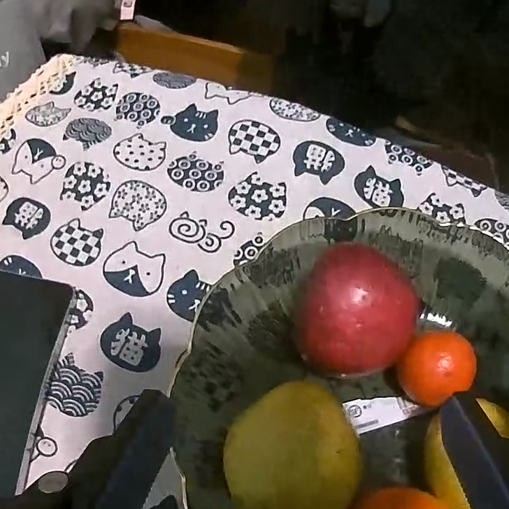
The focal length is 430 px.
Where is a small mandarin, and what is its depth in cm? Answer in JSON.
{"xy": [438, 368], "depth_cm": 21.8}
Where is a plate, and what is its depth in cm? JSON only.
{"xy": [489, 256], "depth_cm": 26.7}
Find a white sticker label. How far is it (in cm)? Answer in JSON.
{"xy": [373, 414], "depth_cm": 24.1}
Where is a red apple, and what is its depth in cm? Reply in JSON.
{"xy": [356, 310], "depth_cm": 20.0}
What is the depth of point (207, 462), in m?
0.181
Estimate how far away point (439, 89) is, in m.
0.470
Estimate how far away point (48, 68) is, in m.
0.324
